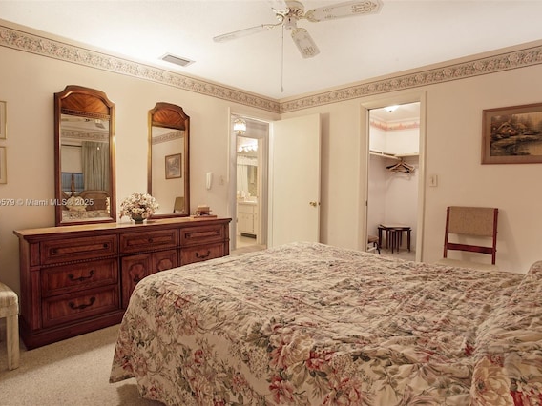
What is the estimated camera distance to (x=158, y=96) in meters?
3.55

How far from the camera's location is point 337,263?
2.03 m

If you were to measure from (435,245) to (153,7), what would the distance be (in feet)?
11.2

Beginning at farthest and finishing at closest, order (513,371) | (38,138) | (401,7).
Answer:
1. (38,138)
2. (401,7)
3. (513,371)

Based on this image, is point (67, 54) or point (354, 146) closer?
point (67, 54)

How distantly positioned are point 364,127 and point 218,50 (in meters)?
1.96

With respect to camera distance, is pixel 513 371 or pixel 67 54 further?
pixel 67 54

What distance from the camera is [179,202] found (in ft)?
12.2

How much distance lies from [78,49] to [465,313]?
3.52m

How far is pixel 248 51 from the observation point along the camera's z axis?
314 centimetres

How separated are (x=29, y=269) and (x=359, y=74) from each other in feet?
12.1

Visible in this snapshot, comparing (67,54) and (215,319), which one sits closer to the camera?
(215,319)

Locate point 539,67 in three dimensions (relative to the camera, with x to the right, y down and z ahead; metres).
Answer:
(2.39, -1.21, 2.86)

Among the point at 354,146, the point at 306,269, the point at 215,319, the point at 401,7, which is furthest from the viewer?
the point at 354,146

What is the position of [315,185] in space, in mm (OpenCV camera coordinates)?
(594, -235, 4346)

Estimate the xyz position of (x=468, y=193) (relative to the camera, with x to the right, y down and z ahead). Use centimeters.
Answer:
(200, -9, 327)

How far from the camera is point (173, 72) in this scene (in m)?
3.64

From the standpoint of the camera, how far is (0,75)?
261 cm

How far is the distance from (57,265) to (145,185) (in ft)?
3.90

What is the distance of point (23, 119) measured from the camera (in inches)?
107

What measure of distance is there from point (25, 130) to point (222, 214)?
7.07 ft

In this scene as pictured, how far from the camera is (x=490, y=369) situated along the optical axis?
2.32 feet

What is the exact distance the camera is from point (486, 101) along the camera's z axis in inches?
123
